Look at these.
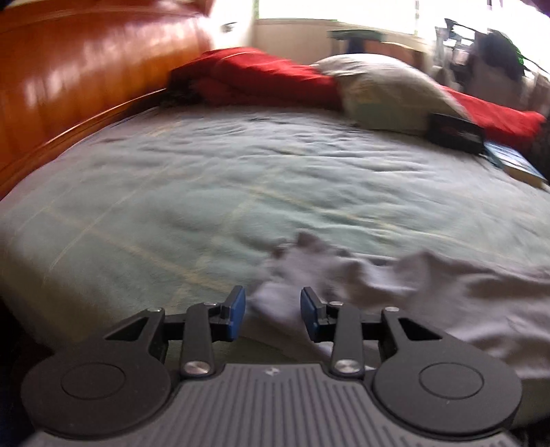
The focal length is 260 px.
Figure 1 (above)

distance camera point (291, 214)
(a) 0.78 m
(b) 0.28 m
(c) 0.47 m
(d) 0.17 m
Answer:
(b) 0.28 m
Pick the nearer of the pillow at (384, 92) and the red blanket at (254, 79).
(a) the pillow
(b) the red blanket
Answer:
(a) the pillow
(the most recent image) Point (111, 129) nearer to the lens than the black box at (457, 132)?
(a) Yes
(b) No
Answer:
(b) No
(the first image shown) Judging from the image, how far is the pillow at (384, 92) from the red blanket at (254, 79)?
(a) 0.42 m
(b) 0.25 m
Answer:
(a) 0.42 m
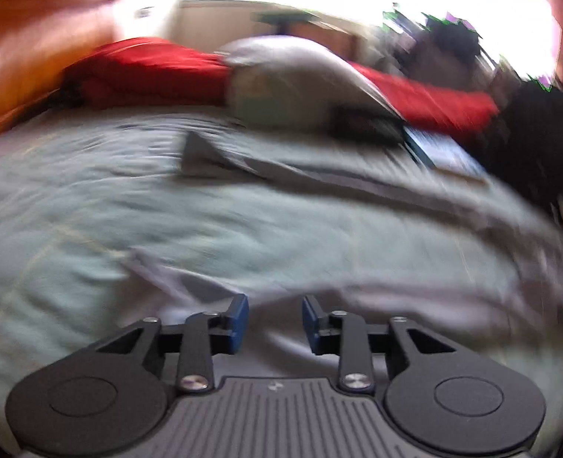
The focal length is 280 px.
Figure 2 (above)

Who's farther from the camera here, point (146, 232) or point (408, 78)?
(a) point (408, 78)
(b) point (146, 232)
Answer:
(a) point (408, 78)
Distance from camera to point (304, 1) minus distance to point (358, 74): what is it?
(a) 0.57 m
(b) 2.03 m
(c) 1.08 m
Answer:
(c) 1.08 m
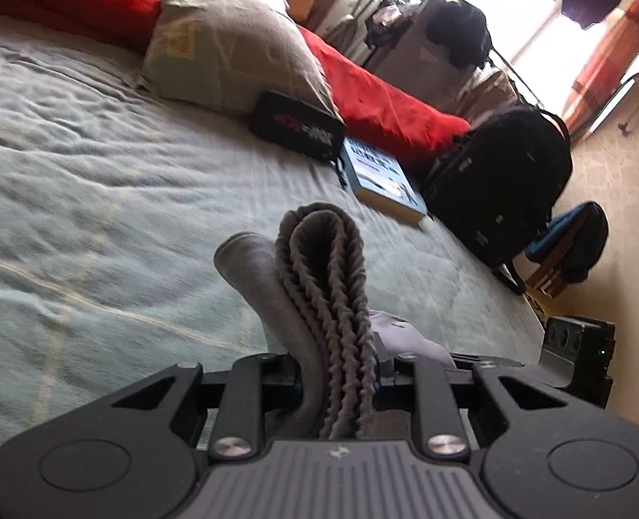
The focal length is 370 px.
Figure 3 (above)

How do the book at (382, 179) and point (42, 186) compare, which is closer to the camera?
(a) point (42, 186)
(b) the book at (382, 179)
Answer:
(a) point (42, 186)
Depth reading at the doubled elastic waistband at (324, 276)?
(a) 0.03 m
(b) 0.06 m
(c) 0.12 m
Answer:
(c) 0.12 m
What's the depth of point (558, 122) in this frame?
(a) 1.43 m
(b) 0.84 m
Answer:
(b) 0.84 m
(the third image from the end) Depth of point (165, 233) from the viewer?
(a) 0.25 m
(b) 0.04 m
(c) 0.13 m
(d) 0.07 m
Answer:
(a) 0.25 m
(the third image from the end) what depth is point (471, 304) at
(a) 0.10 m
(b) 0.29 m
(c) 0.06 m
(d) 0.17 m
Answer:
(d) 0.17 m
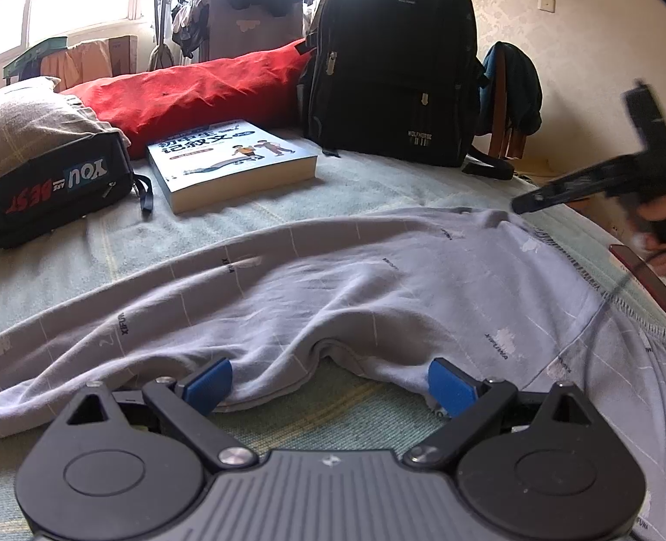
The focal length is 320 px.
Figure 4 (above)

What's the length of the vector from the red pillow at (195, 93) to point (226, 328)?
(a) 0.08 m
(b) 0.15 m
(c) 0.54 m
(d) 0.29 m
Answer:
(c) 0.54 m
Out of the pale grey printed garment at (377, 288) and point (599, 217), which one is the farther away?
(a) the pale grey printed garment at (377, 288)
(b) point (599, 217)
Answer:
(b) point (599, 217)
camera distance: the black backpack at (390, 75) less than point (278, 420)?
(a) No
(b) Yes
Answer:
(a) No
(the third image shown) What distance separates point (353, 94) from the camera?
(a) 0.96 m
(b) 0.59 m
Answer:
(a) 0.96 m
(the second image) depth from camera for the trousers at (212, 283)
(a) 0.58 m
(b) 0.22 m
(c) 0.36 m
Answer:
(b) 0.22 m
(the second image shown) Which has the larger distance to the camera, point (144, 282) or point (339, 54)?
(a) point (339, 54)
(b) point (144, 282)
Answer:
(a) point (339, 54)
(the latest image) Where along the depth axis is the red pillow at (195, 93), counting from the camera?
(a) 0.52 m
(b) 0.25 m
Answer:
(a) 0.52 m
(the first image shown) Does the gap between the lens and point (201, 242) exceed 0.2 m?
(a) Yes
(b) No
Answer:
(a) Yes
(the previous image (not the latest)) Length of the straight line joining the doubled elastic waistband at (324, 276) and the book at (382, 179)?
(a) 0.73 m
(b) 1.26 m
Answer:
(a) 0.73 m
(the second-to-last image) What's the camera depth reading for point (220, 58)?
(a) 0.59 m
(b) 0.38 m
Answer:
(a) 0.59 m
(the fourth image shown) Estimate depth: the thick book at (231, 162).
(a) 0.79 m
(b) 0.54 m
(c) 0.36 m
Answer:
(c) 0.36 m
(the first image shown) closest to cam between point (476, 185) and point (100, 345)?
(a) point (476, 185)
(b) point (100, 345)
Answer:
(b) point (100, 345)
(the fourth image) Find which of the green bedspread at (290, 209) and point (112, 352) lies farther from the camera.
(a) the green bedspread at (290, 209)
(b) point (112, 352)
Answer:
(a) the green bedspread at (290, 209)
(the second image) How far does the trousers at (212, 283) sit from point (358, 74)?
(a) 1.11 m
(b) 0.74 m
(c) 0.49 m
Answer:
(b) 0.74 m
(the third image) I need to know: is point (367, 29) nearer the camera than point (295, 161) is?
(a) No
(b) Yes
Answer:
(a) No
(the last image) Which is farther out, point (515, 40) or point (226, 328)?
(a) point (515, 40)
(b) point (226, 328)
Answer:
(a) point (515, 40)
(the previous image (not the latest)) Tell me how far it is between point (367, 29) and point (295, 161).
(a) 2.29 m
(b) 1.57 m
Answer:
(b) 1.57 m
